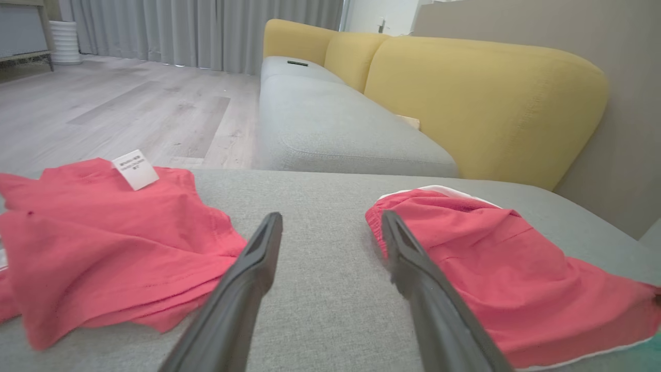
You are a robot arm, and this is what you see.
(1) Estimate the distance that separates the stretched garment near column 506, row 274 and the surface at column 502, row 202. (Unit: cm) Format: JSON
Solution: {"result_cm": 27.8}
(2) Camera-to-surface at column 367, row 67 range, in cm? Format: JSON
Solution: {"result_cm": 158.4}
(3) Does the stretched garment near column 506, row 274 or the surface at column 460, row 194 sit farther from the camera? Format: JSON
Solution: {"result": "surface at column 460, row 194"}
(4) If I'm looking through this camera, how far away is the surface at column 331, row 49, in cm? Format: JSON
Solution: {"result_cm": 237.5}
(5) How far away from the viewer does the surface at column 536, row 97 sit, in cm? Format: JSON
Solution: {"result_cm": 61.8}
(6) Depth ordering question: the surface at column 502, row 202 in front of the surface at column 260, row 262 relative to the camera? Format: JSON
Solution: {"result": false}
